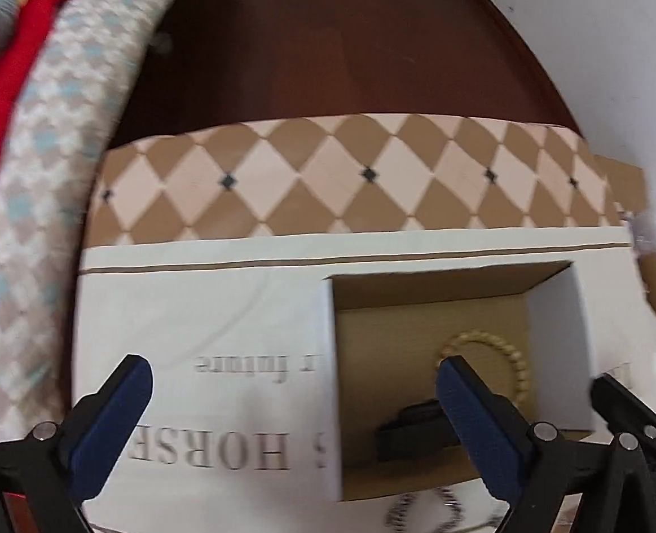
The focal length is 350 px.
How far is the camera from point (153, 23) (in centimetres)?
45.0

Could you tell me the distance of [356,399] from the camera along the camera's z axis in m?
0.23

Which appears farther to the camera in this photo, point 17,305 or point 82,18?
point 82,18

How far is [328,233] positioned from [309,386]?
115 millimetres

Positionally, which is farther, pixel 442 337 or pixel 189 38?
pixel 189 38

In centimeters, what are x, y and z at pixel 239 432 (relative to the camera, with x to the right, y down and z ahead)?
(-5.9, 11.6, 21.6)

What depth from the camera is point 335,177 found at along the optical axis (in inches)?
11.20

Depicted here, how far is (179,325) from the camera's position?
0.24m

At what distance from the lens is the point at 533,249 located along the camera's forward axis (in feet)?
0.90

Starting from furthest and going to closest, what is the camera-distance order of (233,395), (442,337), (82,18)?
(82,18), (442,337), (233,395)

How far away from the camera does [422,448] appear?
17.2 centimetres

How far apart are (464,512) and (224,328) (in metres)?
0.23

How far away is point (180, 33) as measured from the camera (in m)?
1.00

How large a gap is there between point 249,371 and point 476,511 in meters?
0.21

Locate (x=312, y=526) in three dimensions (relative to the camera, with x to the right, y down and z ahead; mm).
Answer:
(-5, 184, 195)

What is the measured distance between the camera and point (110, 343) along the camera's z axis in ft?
0.75

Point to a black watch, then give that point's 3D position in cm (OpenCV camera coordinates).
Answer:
[413,428], at (5.0, 9.0, 17.5)

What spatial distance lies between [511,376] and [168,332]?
266 mm
